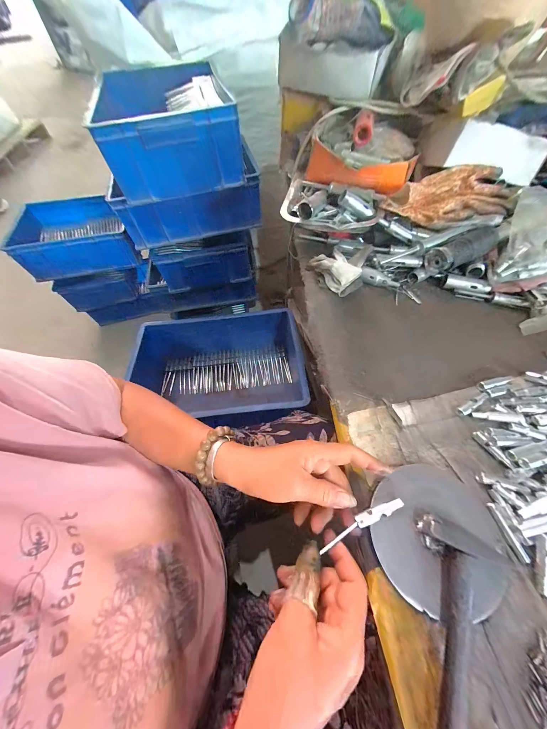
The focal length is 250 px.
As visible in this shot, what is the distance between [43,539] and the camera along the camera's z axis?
16.8 cm

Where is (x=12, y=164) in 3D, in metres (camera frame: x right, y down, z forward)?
(-1.796, -1.378, 1.710)

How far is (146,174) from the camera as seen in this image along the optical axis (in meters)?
0.547

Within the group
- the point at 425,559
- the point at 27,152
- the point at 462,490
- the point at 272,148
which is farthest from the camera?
the point at 27,152

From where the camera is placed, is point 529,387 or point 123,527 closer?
point 123,527

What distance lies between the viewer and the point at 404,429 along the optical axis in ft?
1.011

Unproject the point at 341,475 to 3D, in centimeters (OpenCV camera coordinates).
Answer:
(7.6, 12.4, 27.8)

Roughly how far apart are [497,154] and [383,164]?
0.186 meters

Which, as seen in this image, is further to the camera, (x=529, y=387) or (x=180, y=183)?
(x=180, y=183)

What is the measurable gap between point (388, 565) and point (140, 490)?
257 millimetres

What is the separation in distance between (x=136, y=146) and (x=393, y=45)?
1.653ft

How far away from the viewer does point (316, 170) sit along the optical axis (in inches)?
17.84

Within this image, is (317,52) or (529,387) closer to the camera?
(529,387)

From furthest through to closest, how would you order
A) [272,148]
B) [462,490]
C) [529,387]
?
[272,148] > [529,387] > [462,490]

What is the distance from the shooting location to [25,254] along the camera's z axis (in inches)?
32.00

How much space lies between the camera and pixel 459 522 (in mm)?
252

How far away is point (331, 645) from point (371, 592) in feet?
0.231

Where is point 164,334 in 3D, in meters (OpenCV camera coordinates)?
(-0.291, -0.079, 0.660)

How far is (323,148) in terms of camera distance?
0.438 m

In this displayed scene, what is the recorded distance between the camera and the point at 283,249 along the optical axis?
1140 mm

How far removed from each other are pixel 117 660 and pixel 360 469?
25.7 centimetres

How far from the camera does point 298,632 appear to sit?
0.189 meters

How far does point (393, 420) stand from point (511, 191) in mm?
459
